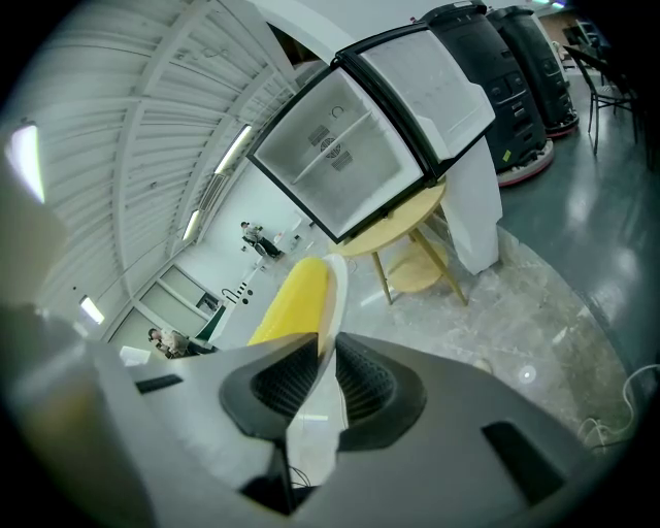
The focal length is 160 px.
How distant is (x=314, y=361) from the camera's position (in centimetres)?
9.9

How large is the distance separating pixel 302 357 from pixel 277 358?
2.3 centimetres

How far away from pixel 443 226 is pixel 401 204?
0.628 m

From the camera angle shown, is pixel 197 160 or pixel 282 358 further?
pixel 197 160

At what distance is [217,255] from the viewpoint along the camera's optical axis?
4.430m

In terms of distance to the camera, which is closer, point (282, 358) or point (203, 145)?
point (282, 358)

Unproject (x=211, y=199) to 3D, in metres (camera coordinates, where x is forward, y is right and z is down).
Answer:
(3.429, -3.151, -1.655)

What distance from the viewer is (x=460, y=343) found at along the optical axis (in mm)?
612

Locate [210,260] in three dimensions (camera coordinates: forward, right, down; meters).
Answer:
(4.256, -3.775, -0.029)

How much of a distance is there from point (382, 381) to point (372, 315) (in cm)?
118.2

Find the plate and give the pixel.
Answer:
[332, 292]

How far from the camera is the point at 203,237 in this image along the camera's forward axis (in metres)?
4.253

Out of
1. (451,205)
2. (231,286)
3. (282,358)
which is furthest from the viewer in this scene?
(231,286)

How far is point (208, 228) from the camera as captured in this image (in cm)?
407.5

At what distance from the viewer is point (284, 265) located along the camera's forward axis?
373.7 cm

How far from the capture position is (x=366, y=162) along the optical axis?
59.1 centimetres

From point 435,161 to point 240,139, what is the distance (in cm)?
353.6

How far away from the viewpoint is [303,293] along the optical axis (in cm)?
13.0
